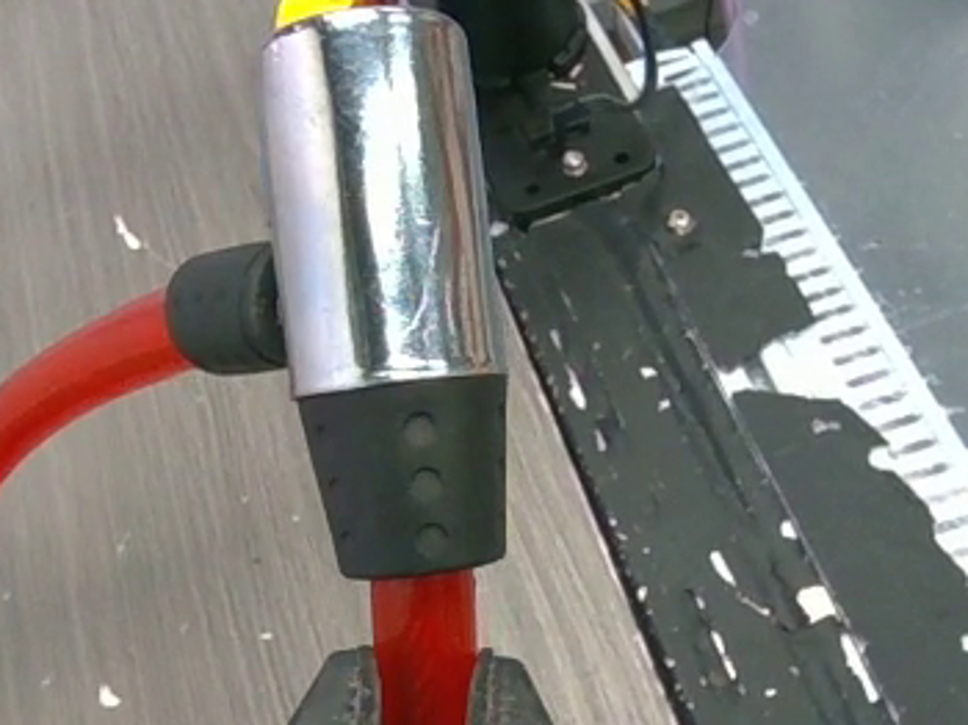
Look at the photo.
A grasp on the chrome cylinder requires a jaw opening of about 1 inch.
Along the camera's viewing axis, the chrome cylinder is 5 inches out.
